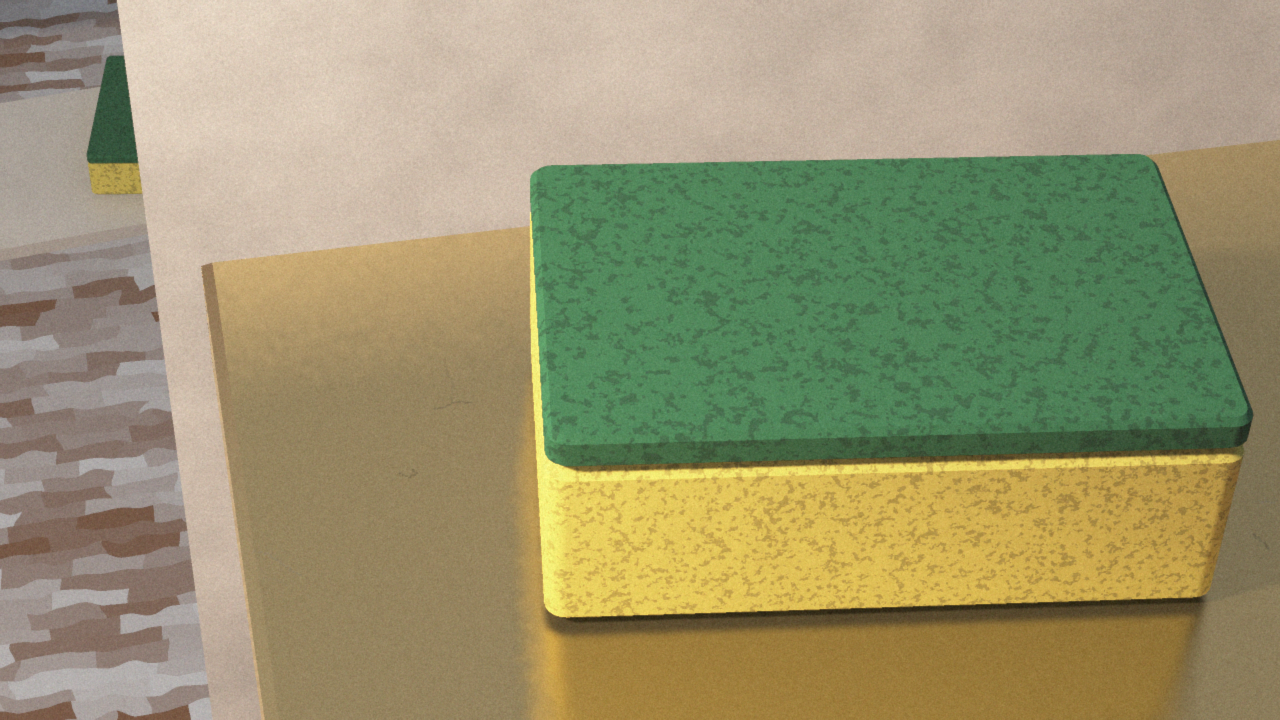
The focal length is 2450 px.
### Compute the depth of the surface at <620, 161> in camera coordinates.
Approximately 64.3 centimeters.

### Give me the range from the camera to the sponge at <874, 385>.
Approximately 35.0 centimeters.

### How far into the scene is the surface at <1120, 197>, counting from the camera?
Approximately 38.6 centimeters.

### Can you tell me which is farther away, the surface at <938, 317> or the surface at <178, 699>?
The surface at <178, 699>.

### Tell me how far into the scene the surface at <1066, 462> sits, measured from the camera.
Approximately 34.9 centimeters.

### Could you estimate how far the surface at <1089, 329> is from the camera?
Approximately 36.0 centimeters.

